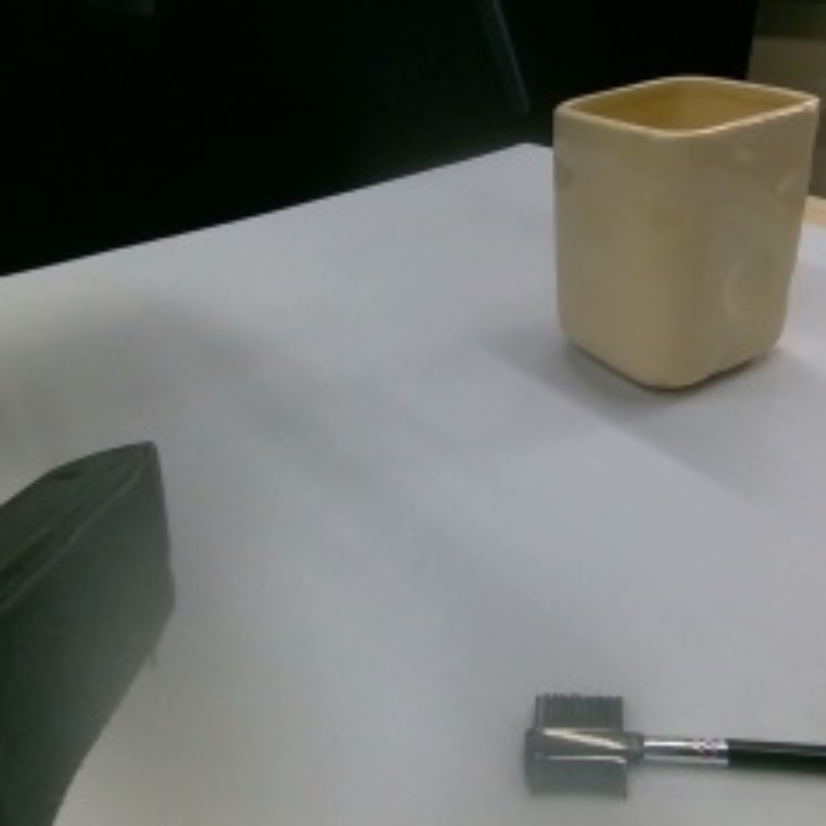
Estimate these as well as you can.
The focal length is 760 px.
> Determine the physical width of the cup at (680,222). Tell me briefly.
Looks like 99 mm.
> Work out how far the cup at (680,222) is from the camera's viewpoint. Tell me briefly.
Maybe 278 mm.
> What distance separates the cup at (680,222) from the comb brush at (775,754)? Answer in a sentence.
My estimate is 181 mm.
